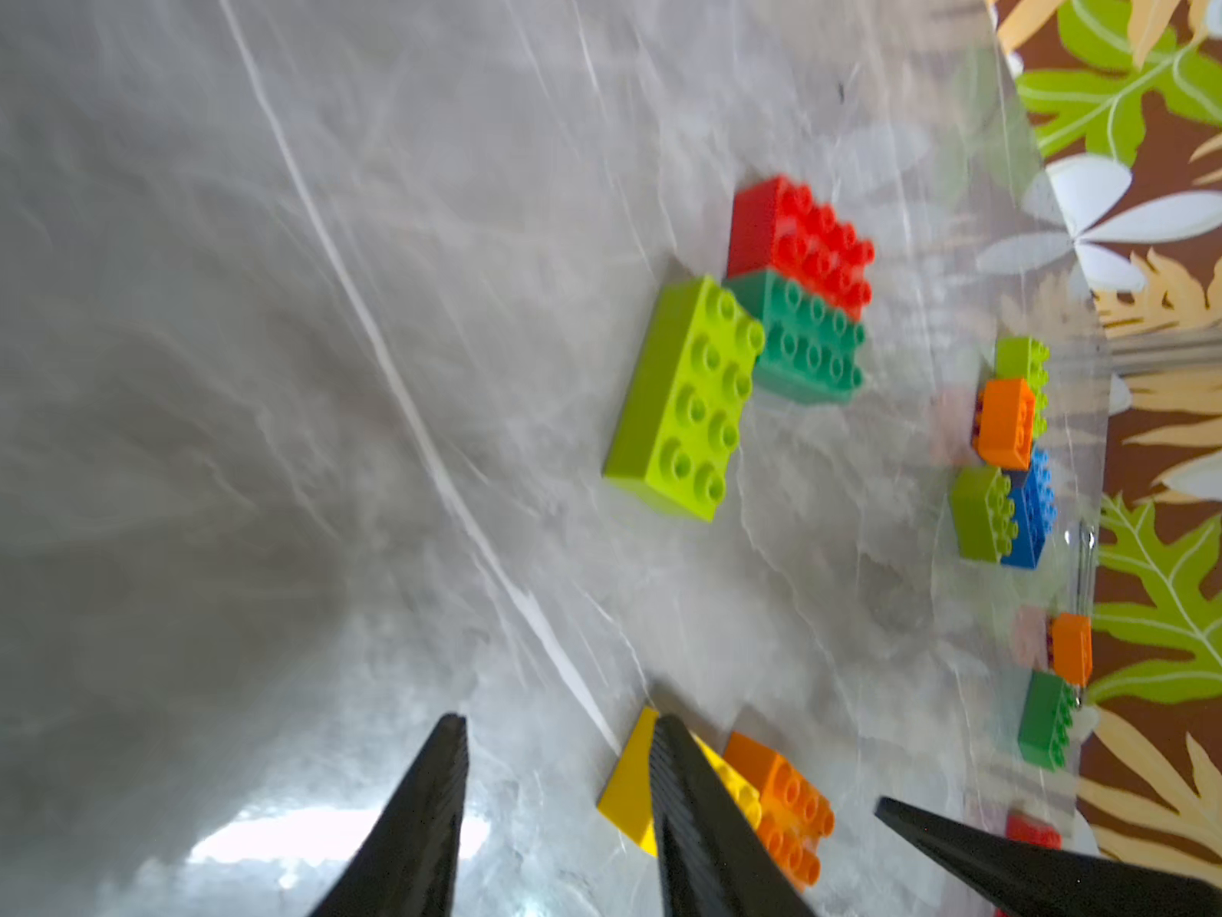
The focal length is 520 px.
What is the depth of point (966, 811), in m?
0.35
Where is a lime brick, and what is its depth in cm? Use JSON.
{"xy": [676, 439], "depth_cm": 15.0}
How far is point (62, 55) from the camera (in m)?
0.09
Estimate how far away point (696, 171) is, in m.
0.18
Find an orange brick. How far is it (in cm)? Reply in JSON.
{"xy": [1008, 400], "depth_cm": 33.5}
